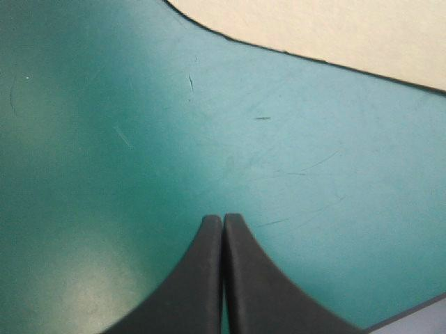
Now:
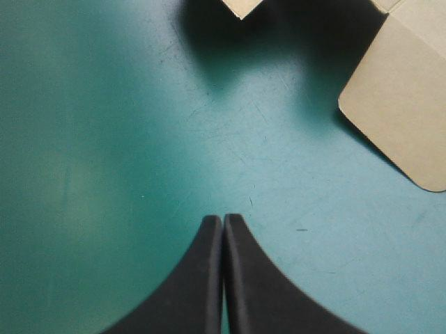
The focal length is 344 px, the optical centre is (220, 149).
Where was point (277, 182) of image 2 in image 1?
[229, 52]
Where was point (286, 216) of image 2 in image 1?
[241, 100]
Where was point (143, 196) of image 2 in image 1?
[26, 76]
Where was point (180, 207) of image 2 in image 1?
[84, 91]
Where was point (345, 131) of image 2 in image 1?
out of view
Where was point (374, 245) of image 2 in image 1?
[362, 136]
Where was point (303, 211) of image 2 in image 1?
[266, 92]
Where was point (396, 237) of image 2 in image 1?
[392, 123]
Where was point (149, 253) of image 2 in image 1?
[39, 159]
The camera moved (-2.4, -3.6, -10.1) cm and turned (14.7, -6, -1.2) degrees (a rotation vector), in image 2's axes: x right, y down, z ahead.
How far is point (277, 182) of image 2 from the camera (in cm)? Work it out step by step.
In image 1: (229, 52)
Lens distortion: small
Corrected for the turn = (229, 52) rotated by (-14.7, 6, 1.2) degrees = (266, 143)
Disparity in y = 143 - 182 = -39 px
Pixels from centre = 143 - 149 = -6 px
Depth = (focal length * move down - pixels from centre * move ahead) / disparity = (344 * (-3.6) - (-6) * (-10.1)) / (-39) = (-1238.4 - 60.6) / (-39) = -1299 / (-39) = 33.3 cm
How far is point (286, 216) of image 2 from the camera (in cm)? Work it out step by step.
In image 1: (241, 100)
Lens distortion: small
Corrected for the turn = (241, 100) rotated by (-14.7, 6, 1.2) degrees = (278, 190)
Disparity in y = 190 - 216 = -26 px
Pixels from centre = 190 - 149 = 41 px
Depth = (focal length * move down - pixels from centre * move ahead) / disparity = (344 * (-3.6) - 41 * (-10.1)) / (-26) = (-1238.4 - (-414.1)) / (-26) = -824.3 / (-26) = 31.7 cm
